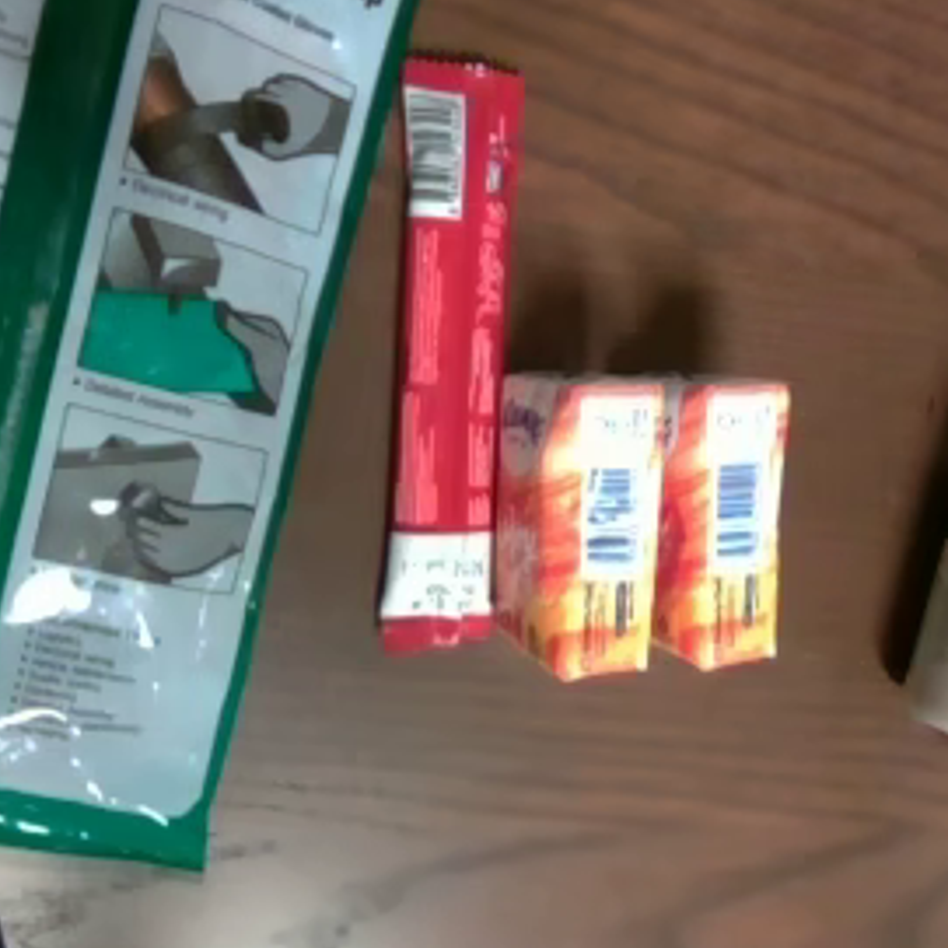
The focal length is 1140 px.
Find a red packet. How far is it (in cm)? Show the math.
Pixel: (463, 92)
Edges: (438, 643), (464, 60)
Size in pixels = sqrt((464 - 438)^2 + (643 - 60)^2) = 584 px
True size ≈ 15.6 cm
Distance = focal length * true size / size in pixels = 1140 * 15.6 / 584 = 30.5 cm
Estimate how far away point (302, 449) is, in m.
0.307
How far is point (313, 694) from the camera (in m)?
0.323
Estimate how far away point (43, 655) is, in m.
0.282
